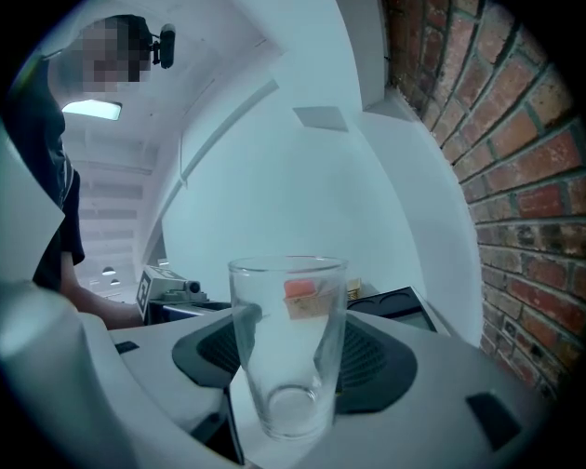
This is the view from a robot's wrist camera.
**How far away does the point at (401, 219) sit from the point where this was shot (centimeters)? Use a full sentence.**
The camera is separated from the point at (401, 219) by 44.6 centimeters.

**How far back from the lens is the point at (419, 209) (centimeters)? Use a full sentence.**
The point at (419, 209) lies at roughly 31.4 centimeters from the camera.

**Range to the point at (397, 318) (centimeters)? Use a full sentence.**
The depth of the point at (397, 318) is 23.7 centimeters.

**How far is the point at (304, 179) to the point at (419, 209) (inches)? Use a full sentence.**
A straight line from the point at (304, 179) to the point at (419, 209) would be 18.7 inches long.

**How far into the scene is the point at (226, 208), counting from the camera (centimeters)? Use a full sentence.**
From the lens, the point at (226, 208) is about 88.5 centimeters away.

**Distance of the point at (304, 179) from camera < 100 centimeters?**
Yes.

